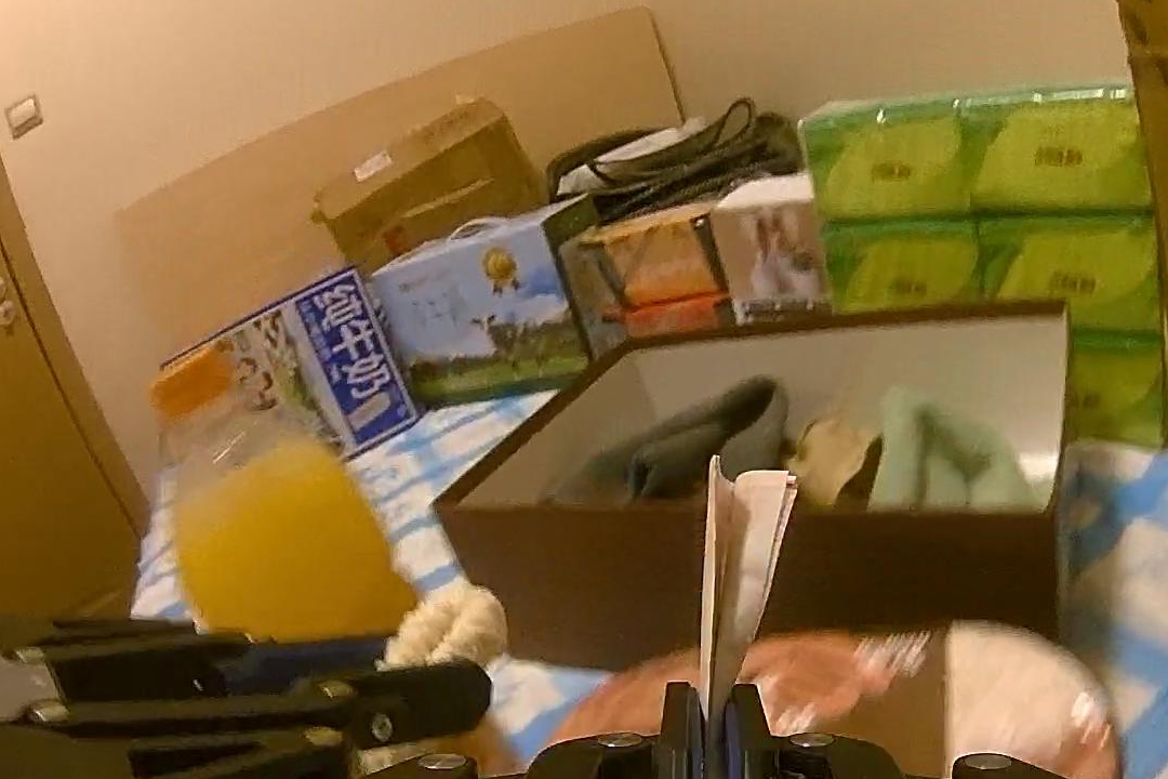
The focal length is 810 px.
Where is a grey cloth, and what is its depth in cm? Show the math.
Pixel: (665, 461)
Endpoints: (548, 495), (787, 415)
Span in pixels = sqrt((787 - 548)**2 + (495 - 415)**2) = 252 px
True span ~ 16.9 cm
Distance = focal length * true span / span in pixels = 810 * 16.9 / 252 = 54.3 cm
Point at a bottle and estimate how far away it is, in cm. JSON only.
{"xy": [280, 544], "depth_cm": 25.8}
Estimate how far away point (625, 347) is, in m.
0.624
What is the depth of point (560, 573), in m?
0.427
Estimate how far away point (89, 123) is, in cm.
121.1
